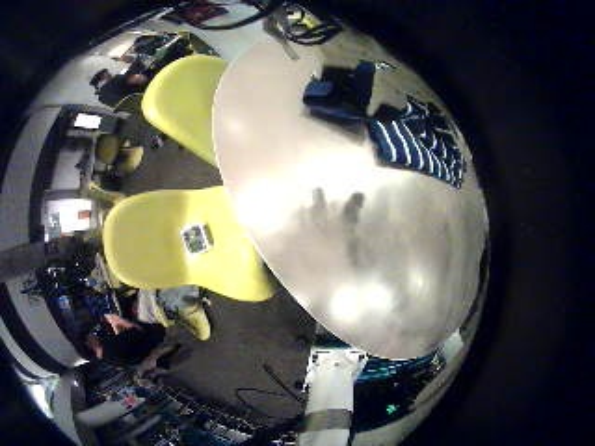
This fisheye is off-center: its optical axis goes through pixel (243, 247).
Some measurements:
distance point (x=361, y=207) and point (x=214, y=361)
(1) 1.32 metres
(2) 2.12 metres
2
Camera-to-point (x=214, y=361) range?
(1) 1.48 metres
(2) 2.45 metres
1
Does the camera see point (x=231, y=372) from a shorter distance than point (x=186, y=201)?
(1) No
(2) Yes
1
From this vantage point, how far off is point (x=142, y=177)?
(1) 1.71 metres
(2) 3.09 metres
1
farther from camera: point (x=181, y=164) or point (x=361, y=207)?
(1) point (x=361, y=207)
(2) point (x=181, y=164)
2
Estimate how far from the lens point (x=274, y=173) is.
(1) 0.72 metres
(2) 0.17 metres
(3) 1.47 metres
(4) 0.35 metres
2
